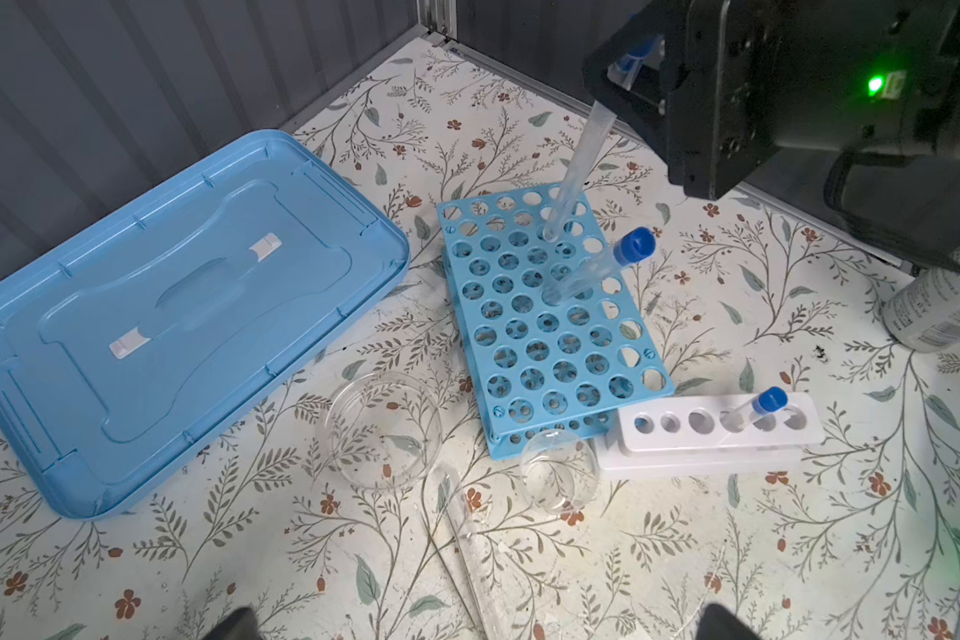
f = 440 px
- Would the light-blue lid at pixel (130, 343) take up more of the picture if it were relocated to the bottle at pixel (630, 251)'s position?
- Yes
- To place a cup beside the light-blue lid on the side away from the bottle at pixel (630, 251), should it go left or right of the light-blue lid in the image?
- Left
- To separate the bottle at pixel (630, 251) from the light-blue lid by inserting the gripper between them, on which side of the light-blue lid does it enter in the image, left or right?
- Right
- In a depth visualization where nearer surfaces are drawn brighter, which would appear brighter, the light-blue lid or the bottle at pixel (630, 251)?
- The bottle
